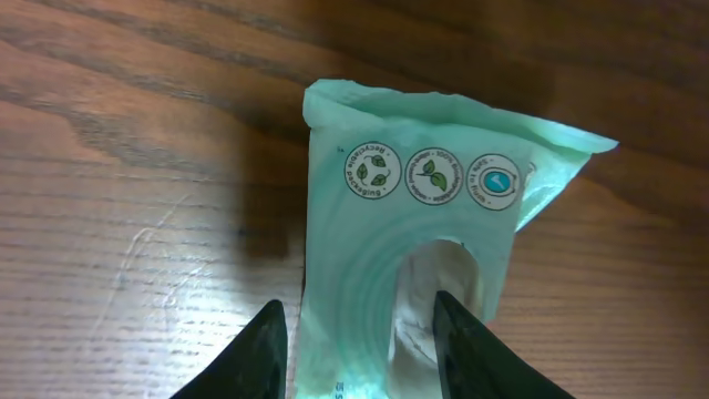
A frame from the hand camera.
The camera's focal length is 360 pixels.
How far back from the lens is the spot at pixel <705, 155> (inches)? 5.4 in.
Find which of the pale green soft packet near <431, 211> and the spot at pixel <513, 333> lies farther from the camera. The spot at pixel <513, 333>, I'd say.
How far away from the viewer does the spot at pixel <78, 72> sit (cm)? Around 9.8 cm.
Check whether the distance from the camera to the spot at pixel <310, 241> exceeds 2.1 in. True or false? True
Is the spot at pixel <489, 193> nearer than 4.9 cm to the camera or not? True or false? False
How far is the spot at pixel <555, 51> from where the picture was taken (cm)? About 12.1 cm from the camera.
